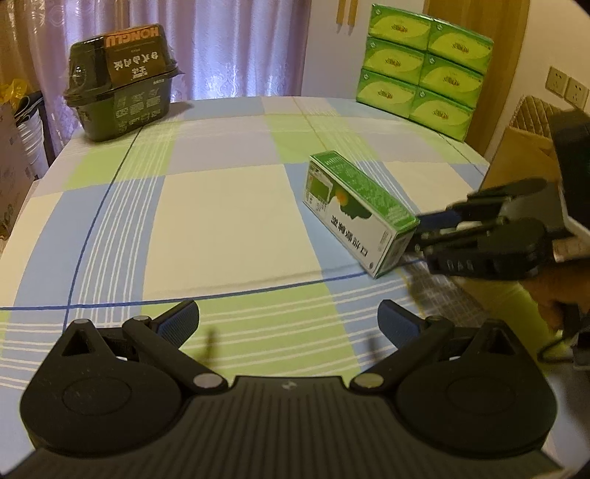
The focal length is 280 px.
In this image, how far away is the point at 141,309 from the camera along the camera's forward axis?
17.8 centimetres

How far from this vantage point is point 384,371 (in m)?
0.063

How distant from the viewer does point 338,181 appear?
225 millimetres

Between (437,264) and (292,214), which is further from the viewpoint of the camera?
(292,214)

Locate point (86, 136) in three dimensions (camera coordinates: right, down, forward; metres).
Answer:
(-0.355, -0.173, 0.361)

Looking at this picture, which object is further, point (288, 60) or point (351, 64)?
point (288, 60)

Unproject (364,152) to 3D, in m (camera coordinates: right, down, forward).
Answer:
(0.109, -0.122, 0.380)

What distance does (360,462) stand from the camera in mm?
36

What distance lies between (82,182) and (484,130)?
1130 millimetres

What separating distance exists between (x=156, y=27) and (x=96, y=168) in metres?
0.240

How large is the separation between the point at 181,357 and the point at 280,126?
1.321 feet

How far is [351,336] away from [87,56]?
0.457m

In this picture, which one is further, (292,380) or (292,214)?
(292,214)

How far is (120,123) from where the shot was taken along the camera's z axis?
1.127ft

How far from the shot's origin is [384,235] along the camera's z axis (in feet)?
0.653

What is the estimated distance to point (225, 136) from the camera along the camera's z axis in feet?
1.227

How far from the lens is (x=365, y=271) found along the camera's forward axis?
22.5cm

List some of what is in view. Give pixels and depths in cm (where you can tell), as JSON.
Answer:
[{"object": "wall", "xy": [332, 44], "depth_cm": 88.8}, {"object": "tan drape", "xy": [25, 37]}, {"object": "bench", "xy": [221, 206], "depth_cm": 26.5}]
